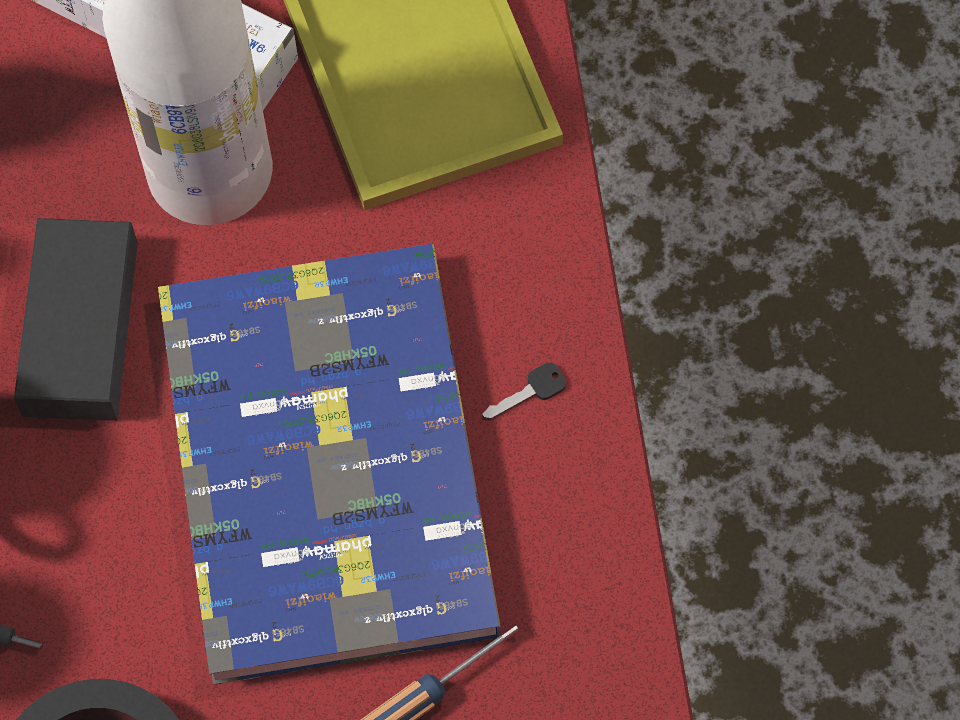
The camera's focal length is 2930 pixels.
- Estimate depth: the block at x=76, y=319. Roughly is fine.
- 1.7 m
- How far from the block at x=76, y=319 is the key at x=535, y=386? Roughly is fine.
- 0.3 m
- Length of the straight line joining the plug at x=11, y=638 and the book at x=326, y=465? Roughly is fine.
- 0.2 m
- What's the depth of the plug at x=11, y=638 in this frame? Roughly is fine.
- 1.6 m
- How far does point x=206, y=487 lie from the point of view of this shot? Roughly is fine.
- 1.7 m
